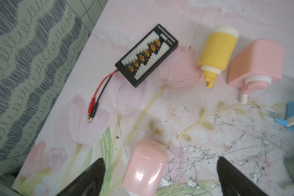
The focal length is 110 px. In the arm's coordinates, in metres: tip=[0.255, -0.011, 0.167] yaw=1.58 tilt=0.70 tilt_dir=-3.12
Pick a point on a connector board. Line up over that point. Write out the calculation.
Connector board: at (147, 55)
Going straight down, the gripper lands at: (162, 141)
Gap right in the picture ~ -0.032 m
Gap up in the picture ~ 0.179 m
Picture right, in the arm's axes = (cos(yaw), sin(yaw)) = (cos(1.58), sin(1.58)) = (-0.009, 1.000)
Picture up, in the arm's axes = (-sin(yaw), cos(yaw)) = (-1.000, -0.009)
Move = gap right * picture right + gap up * picture up = -0.032 * (-0.009, 1.000) + 0.179 * (-1.000, -0.009) = (-0.179, -0.034) m
Goal = tip + move = (0.255, -0.011) + (-0.179, -0.034) = (0.076, -0.045) m
Distance to move = sqrt((-0.179)**2 + (-0.034)**2) = 0.182 m
Lined up before moving (within 0.02 m)? 0.182 >= 0.02, so no
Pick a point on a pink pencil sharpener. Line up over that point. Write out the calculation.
Pink pencil sharpener: at (147, 169)
Going straight down, the gripper lands at: (162, 141)
Gap right in the picture ~ -0.021 m
Gap up in the picture ~ -0.028 m
Picture right, in the arm's axes = (cos(yaw), sin(yaw)) = (cos(1.58), sin(1.58)) = (-0.009, 1.000)
Picture up, in the arm's axes = (-sin(yaw), cos(yaw)) = (-1.000, -0.009)
Move = gap right * picture right + gap up * picture up = -0.021 * (-0.009, 1.000) + (-0.028) * (-1.000, -0.009) = (0.028, -0.021) m
Goal = tip + move = (0.255, -0.011) + (0.028, -0.021) = (0.283, -0.032) m
Distance to move = sqrt(0.028**2 + (-0.021)**2) = 0.035 m
Lined up before moving (within 0.02 m)? 0.035 >= 0.02, so no
